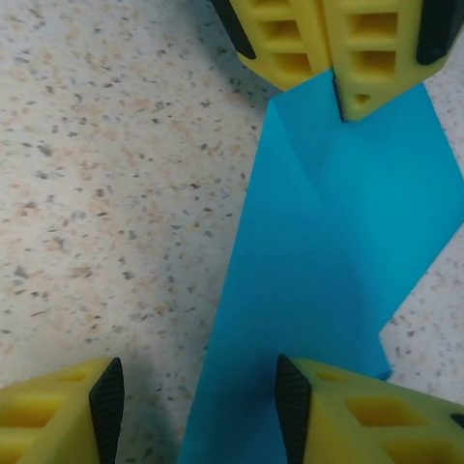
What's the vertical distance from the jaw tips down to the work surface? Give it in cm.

I'd estimate 2.4cm.

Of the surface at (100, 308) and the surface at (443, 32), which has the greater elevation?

It's the surface at (443, 32).

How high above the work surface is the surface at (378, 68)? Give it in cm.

It's 5.3cm up.

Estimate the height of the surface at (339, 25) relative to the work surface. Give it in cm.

It's 5.9cm up.

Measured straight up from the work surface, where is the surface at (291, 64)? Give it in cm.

It's 3.6cm up.

